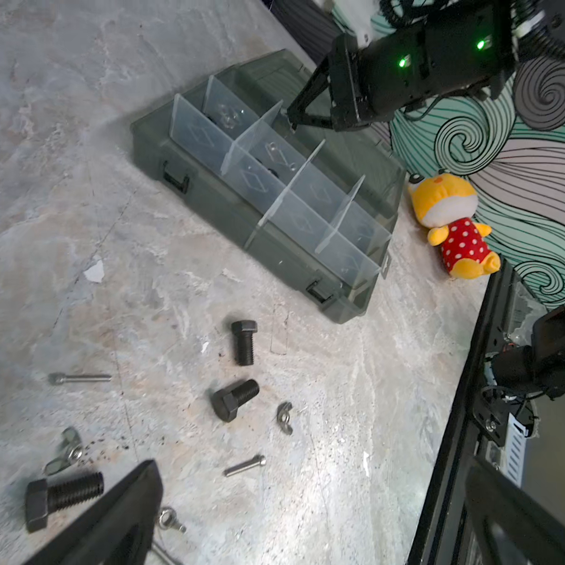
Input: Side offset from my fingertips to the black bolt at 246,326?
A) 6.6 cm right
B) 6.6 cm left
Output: B
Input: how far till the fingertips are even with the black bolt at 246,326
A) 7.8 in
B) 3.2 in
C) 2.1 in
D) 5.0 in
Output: A
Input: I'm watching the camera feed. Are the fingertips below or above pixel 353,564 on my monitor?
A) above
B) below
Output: A
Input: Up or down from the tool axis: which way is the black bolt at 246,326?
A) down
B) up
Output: A
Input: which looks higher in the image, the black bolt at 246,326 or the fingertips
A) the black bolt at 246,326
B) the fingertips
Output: A
